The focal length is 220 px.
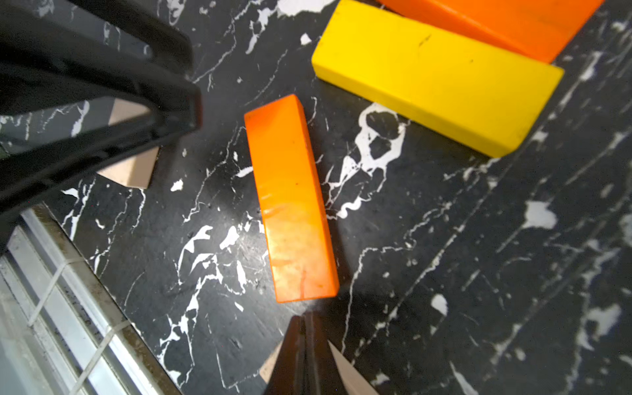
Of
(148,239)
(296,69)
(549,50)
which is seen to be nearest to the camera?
(549,50)

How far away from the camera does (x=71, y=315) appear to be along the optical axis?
6.19 inches

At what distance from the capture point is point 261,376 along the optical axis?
11.7 cm

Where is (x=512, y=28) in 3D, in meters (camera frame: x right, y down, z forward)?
(0.077, -0.060, 0.083)

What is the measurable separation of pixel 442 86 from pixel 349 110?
0.040 meters

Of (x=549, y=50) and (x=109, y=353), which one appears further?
(x=109, y=353)

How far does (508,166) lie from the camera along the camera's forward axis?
9.3 cm

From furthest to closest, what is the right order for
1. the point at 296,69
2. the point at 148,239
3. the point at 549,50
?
the point at 148,239 > the point at 296,69 > the point at 549,50

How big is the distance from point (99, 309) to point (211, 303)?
91 millimetres

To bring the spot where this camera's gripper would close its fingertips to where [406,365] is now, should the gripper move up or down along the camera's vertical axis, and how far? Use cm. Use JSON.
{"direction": "down", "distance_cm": 1.8}

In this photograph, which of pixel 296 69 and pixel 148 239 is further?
pixel 148 239

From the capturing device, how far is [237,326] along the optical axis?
0.122 meters

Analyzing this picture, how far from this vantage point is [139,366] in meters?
0.137

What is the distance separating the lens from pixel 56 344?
161 mm

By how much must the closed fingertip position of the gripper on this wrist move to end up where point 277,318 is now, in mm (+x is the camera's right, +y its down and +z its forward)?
(-16, 7, 21)

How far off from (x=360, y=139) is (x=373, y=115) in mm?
12

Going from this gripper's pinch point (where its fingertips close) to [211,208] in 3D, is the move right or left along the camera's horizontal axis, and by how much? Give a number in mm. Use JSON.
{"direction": "left", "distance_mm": 57}

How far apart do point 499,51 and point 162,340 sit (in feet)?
0.707

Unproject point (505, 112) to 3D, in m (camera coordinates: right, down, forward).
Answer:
(0.074, -0.030, 0.082)

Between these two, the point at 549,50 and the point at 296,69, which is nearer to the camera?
the point at 549,50

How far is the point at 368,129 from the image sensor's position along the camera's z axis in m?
0.109

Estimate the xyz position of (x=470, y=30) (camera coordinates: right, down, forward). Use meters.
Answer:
(0.066, -0.063, 0.089)

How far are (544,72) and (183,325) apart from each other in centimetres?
20.2

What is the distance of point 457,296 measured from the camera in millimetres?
95

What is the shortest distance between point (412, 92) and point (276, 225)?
0.079m

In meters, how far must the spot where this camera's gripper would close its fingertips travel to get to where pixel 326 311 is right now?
0.017

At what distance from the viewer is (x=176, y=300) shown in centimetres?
13.4
